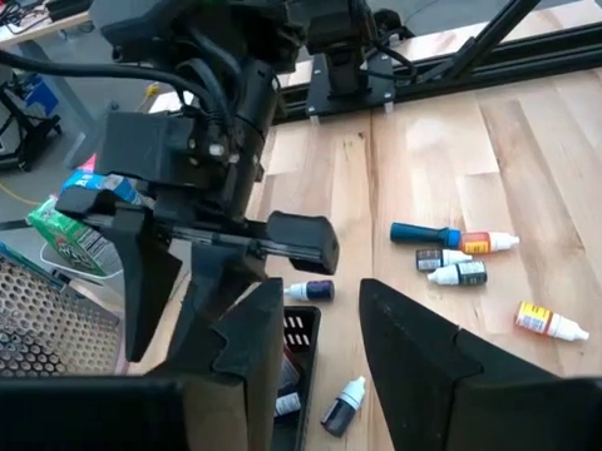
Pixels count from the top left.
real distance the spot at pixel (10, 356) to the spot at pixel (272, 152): 397 mm
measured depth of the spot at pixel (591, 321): 322 mm
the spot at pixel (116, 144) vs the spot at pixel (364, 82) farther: The spot at pixel (364, 82)
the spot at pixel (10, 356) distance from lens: 307 mm
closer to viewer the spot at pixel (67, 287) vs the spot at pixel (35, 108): The spot at pixel (67, 287)
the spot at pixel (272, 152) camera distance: 588 mm
